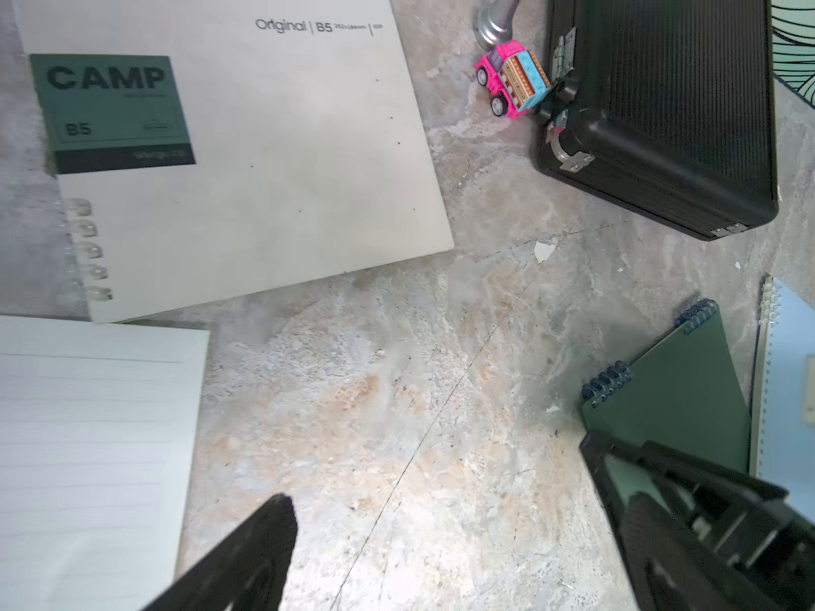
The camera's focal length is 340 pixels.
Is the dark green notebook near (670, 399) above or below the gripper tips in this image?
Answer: The dark green notebook near (670, 399) appears above the gripper tips in the image.
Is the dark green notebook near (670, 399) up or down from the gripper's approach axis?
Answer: You'd move down.
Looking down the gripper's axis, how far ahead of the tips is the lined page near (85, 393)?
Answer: 6.3 cm or so.
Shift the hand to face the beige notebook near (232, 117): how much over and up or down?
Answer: I'd say 12.7 cm left and 9.2 cm up.
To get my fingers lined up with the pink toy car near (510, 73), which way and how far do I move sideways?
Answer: Approximately 3.6 cm right.
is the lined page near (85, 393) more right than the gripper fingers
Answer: No
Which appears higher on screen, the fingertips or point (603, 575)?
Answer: In the image, the fingertips appear higher than point (603, 575).
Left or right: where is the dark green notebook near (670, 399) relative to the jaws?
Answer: From what I can see, right.
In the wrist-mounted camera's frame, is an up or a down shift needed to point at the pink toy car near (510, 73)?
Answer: Should be up.
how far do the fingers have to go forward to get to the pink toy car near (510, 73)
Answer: Estimated 21.5 cm.
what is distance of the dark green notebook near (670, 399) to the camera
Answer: That's 29.6 cm.
